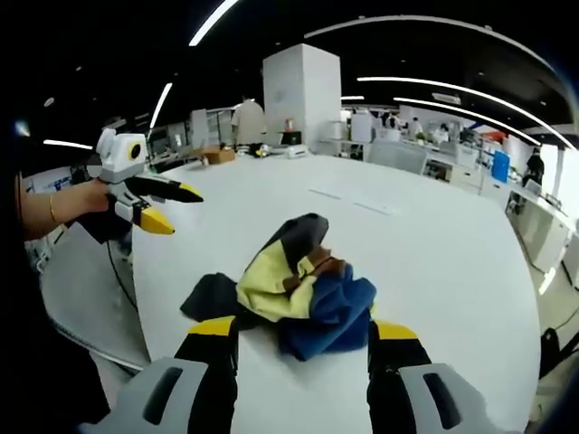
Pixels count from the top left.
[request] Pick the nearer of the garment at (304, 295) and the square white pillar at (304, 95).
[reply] Pretty sure it's the garment.
